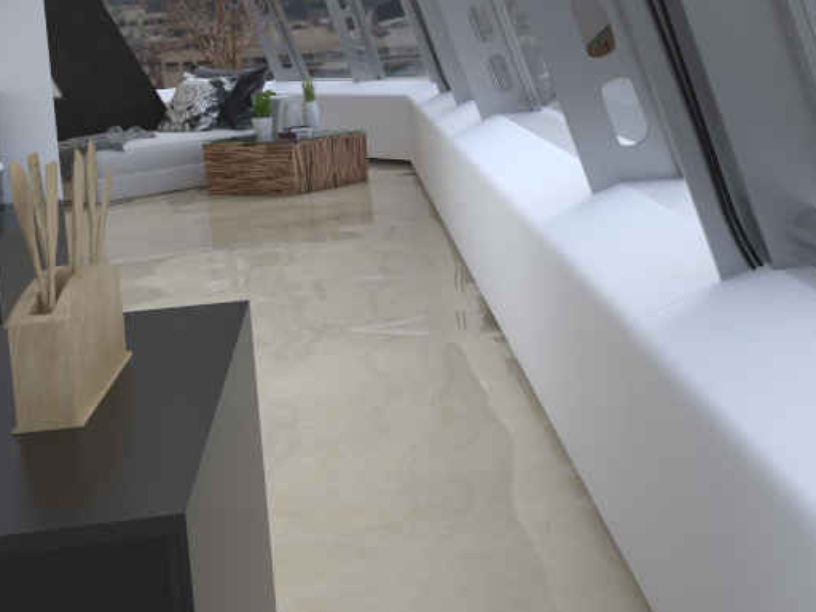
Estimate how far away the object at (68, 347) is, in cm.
174.0
